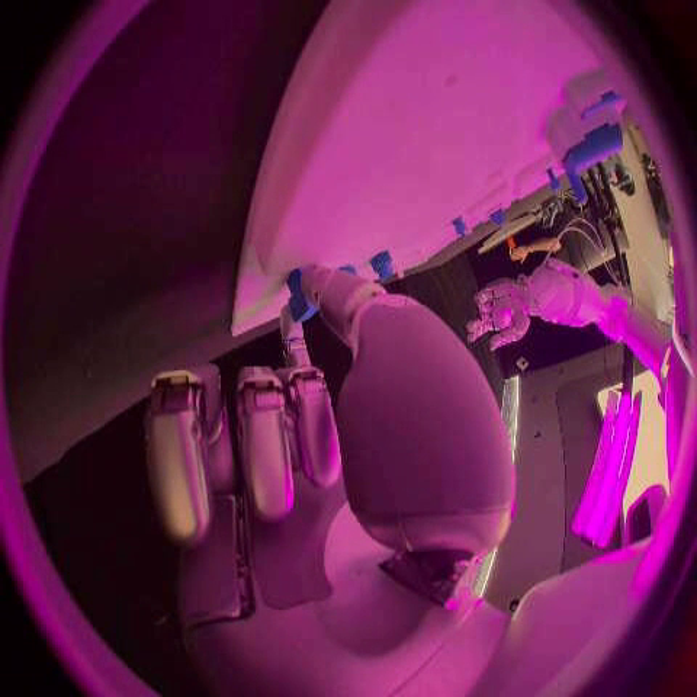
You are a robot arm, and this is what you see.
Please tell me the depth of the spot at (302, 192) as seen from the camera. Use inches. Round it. About 2 inches.
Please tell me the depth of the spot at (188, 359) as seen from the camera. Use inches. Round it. About 7 inches.
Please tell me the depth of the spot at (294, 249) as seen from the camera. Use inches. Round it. About 3 inches.
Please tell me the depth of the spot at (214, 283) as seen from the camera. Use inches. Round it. About 4 inches.
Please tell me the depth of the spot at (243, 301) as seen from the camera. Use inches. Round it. About 5 inches.
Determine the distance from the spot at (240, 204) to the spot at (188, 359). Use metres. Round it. About 0.17 metres.
